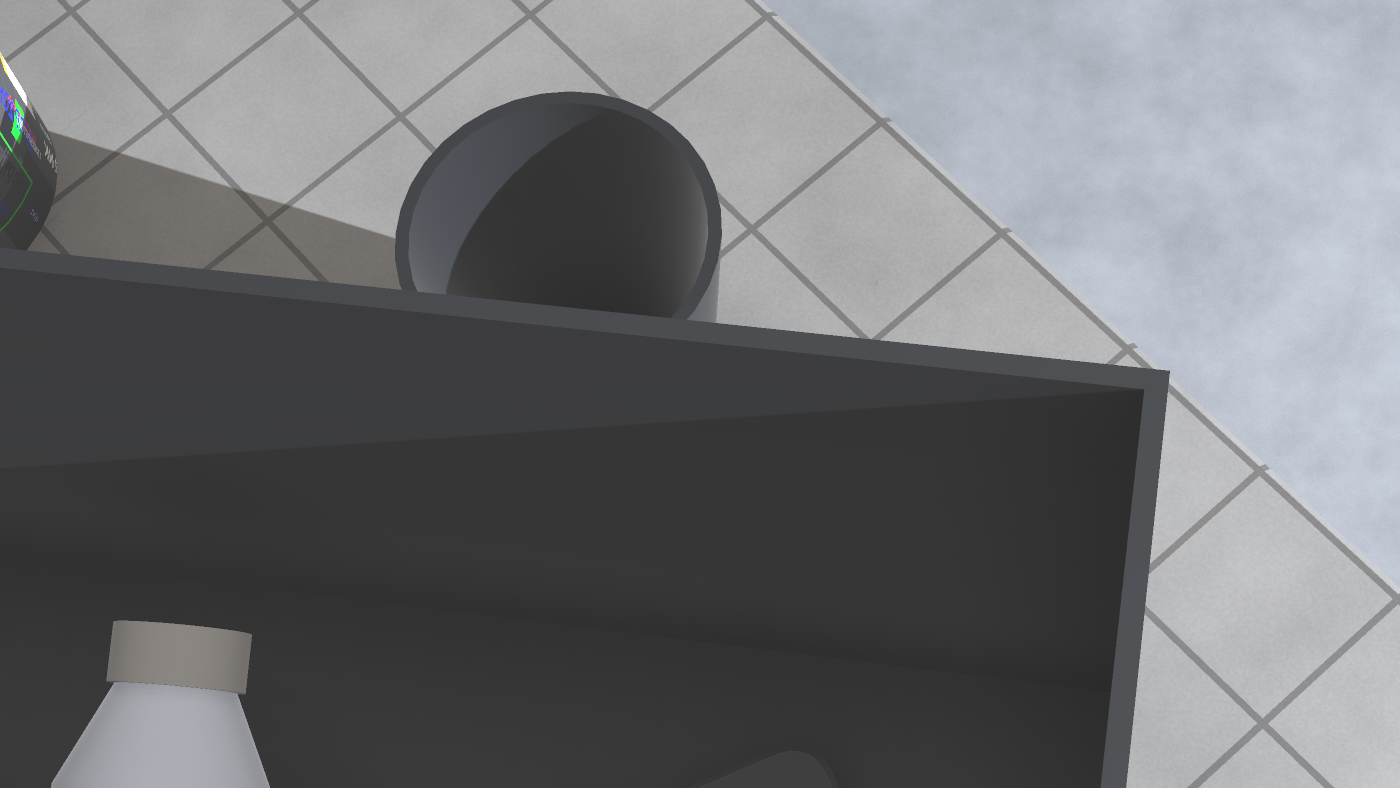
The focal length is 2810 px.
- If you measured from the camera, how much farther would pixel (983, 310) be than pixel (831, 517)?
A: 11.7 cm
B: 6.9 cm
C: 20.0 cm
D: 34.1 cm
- A
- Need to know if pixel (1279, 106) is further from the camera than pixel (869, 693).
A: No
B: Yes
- B
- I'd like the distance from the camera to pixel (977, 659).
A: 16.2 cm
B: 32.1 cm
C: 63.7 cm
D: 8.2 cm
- C
